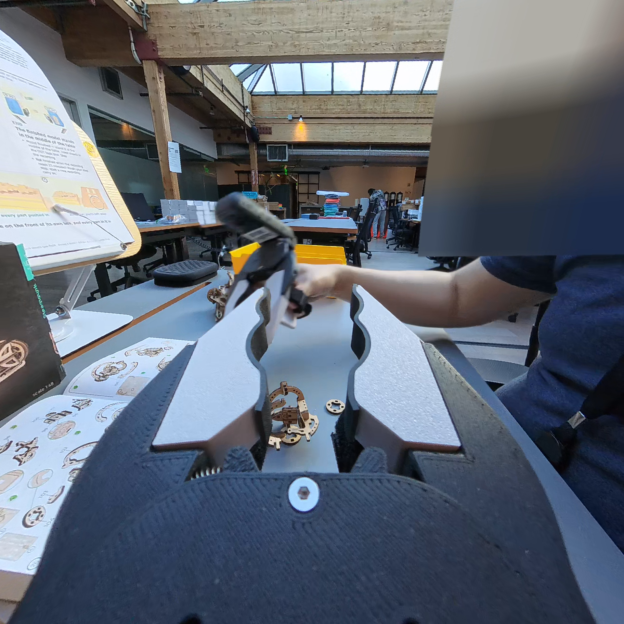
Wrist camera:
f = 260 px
What's the z-distance of the spot at pixel (357, 53) from the camera?
=> 11.4 feet
Is the spot at pixel (190, 34) in front of the spot at pixel (245, 439), as seen from the camera?
=> no
Depth-wise, which is further back, the spot at pixel (451, 265) or the spot at pixel (526, 280)?
=> the spot at pixel (451, 265)
The spot at pixel (134, 0) — depth?
=> 10.9 feet
